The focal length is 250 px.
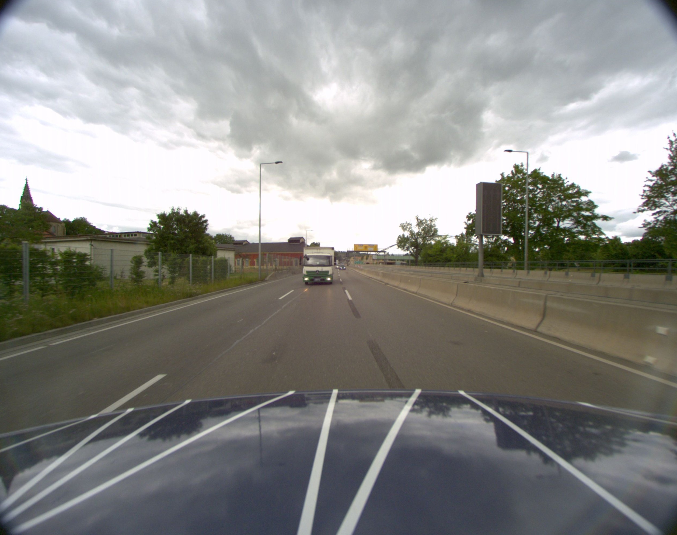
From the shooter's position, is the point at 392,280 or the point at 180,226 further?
the point at 180,226

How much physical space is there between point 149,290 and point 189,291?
1.63 metres

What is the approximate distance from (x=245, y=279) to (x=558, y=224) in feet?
104

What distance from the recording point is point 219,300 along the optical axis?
1187 cm

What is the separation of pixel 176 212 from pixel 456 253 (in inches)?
1676

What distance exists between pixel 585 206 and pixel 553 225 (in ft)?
9.29

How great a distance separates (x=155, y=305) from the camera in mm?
9394

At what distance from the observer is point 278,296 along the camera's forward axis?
1327 centimetres

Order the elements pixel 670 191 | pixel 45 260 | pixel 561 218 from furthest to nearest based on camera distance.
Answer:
1. pixel 561 218
2. pixel 670 191
3. pixel 45 260

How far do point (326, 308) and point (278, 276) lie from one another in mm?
21014

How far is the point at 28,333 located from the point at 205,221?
23.4 metres

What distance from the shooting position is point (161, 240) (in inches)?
952

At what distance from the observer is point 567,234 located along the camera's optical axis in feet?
80.2

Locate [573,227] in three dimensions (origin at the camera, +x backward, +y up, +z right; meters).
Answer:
(-27.35, 4.40, 25.87)

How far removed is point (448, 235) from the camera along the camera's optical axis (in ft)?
166

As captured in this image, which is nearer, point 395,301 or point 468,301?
point 468,301

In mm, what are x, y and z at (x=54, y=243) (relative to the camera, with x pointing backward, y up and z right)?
(-29315, 2839, -34403)

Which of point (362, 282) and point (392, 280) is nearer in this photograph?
point (392, 280)

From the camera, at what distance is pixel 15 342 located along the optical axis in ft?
16.6

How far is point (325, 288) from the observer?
17036 mm

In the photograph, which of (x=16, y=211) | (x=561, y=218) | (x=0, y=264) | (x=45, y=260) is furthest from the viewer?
(x=561, y=218)

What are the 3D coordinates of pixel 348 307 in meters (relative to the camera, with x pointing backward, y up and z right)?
(-9.12, -1.48, 0.36)

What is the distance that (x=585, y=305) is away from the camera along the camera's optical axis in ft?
15.0
